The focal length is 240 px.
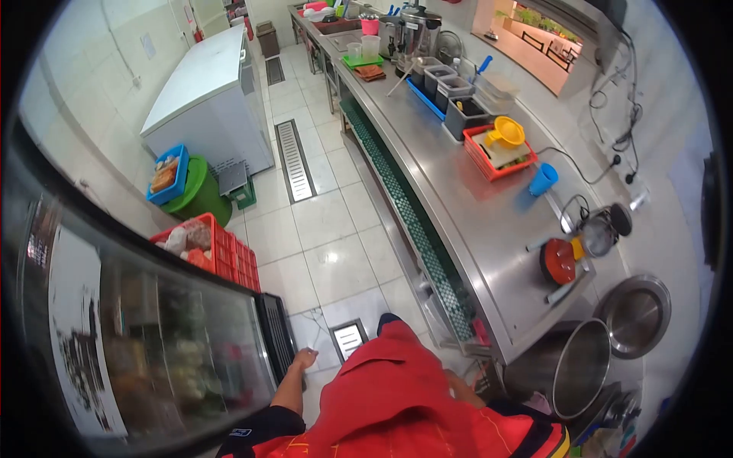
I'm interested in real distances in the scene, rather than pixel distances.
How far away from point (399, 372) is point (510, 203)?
717 millimetres

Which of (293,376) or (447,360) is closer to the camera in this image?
(293,376)

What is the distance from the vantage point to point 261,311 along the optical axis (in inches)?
41.91

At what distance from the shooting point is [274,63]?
8.838 ft

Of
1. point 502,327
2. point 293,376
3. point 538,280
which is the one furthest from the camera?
point 538,280

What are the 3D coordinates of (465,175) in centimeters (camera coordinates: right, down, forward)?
(41.4, -15.4, 86.6)

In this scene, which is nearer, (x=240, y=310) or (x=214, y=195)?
(x=240, y=310)

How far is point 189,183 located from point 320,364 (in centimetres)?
142.7

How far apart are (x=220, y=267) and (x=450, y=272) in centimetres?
111.3

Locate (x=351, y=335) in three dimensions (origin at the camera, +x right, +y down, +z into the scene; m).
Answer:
(-0.067, 0.752, 1.319)

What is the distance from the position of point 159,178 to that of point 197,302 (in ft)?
3.12

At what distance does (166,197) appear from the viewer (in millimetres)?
1073

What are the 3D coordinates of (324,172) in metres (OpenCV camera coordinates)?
(-0.305, -0.335, 1.858)

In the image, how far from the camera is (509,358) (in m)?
0.50

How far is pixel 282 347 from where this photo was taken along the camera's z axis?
3.469ft

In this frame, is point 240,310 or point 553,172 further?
point 240,310

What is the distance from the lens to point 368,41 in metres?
1.11

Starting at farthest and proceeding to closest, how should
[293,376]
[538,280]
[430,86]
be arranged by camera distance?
[430,86] > [538,280] > [293,376]

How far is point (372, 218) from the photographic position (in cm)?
163.1

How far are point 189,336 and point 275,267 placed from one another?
93.5 cm

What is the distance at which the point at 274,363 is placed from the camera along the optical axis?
3.082 feet

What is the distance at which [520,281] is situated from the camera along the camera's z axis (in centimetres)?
62.1

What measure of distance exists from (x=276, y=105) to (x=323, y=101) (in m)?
0.52
